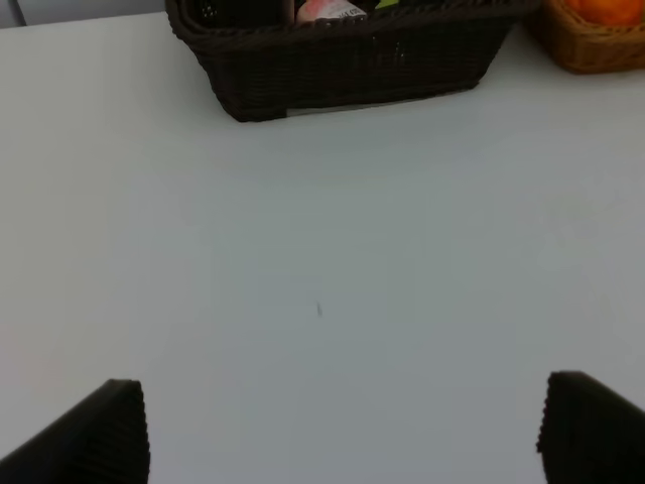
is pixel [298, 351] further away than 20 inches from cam No
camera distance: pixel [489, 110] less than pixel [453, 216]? No
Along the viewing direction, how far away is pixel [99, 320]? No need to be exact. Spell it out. Sixteen inches
